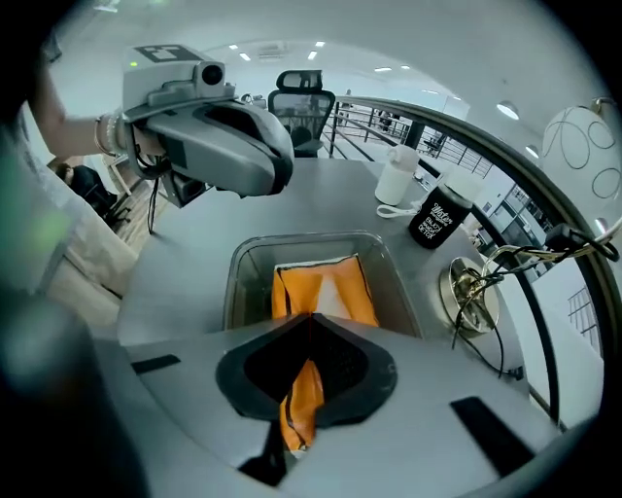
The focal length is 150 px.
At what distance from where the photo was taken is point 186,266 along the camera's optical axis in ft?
0.653

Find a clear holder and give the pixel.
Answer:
[234,282]

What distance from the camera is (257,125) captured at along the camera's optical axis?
69mm

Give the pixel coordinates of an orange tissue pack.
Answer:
[321,292]

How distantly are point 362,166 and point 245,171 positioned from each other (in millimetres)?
515

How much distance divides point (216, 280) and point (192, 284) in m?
0.040

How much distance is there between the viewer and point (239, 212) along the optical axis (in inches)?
11.11

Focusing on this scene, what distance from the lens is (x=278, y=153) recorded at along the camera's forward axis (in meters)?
0.069

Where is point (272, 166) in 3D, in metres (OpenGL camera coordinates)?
(-0.019, 0.038, -0.064)

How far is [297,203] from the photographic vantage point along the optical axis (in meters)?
0.309

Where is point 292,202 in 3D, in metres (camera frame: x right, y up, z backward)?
(-0.042, 0.094, -0.310)

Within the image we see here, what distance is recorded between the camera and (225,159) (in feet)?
0.189

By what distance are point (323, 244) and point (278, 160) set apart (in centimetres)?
18.7

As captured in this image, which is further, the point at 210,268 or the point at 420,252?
the point at 420,252

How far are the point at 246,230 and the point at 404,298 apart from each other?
0.938 ft

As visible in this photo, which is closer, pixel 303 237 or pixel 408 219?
pixel 303 237

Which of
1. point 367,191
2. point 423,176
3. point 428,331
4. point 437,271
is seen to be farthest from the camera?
point 423,176

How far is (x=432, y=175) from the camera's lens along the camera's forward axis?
1.608ft

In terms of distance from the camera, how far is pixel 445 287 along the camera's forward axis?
197mm
